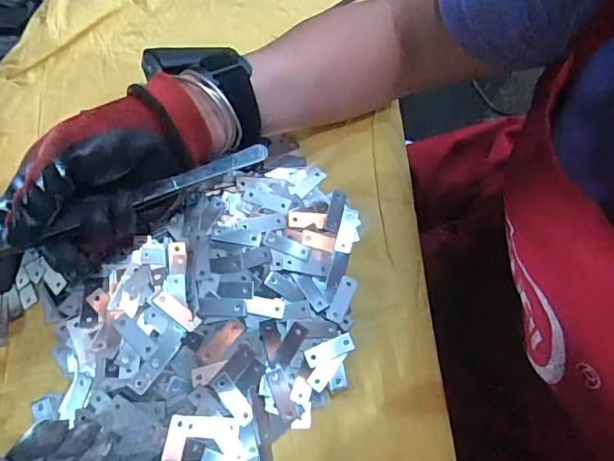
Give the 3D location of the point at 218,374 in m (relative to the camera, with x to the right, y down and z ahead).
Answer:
(-0.059, 0.095, 0.316)

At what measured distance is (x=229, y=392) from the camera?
314mm

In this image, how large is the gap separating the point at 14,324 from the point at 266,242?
185mm

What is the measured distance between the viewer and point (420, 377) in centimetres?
32.8

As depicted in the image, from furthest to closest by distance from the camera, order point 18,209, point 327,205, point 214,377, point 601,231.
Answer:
point 327,205, point 214,377, point 18,209, point 601,231

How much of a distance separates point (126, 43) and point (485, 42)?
11.77 inches

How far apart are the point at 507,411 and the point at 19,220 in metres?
0.430

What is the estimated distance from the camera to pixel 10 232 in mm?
283

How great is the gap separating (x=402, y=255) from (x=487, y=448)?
8.62 inches

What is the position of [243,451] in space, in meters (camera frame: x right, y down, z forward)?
(-0.041, 0.142, 0.305)

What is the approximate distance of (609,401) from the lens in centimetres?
25.3

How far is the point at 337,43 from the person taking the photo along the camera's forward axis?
13.65 inches

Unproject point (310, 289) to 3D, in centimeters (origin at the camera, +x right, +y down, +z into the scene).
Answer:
(0.3, 4.3, 34.3)

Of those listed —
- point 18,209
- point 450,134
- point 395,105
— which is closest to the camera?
point 18,209

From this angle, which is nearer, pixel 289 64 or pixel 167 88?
pixel 167 88

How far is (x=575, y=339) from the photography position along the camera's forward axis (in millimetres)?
266

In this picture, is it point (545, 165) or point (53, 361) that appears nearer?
point (545, 165)

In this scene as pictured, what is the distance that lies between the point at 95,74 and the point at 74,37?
0.042 metres

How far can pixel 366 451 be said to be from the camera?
30.6 centimetres

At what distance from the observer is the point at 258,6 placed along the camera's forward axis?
0.440m

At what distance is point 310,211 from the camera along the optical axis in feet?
1.203

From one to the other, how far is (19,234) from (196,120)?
0.419ft
